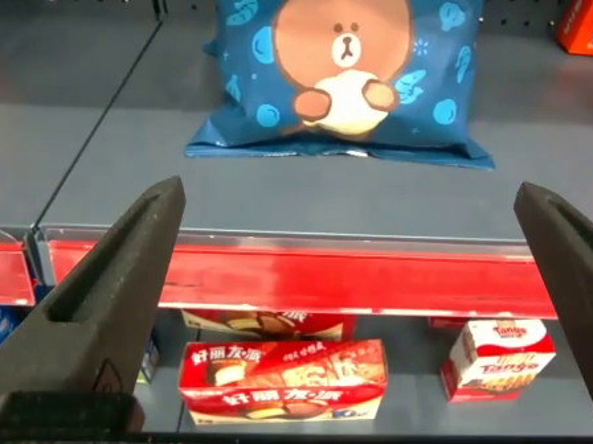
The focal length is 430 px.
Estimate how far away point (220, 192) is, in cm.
27.5
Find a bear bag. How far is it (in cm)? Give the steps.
Location: (344, 60)
Edge pixels: (216, 57), (474, 68)
Size in the image = √((474 - 216)² + (68 - 57)²) = 258 px
Actual size ≈ 16.9 cm
Depth = focal length · actual size / size in the image = 430 · 16.9 / 258 = 28.2 cm
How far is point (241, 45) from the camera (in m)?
0.267
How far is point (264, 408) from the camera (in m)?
0.529
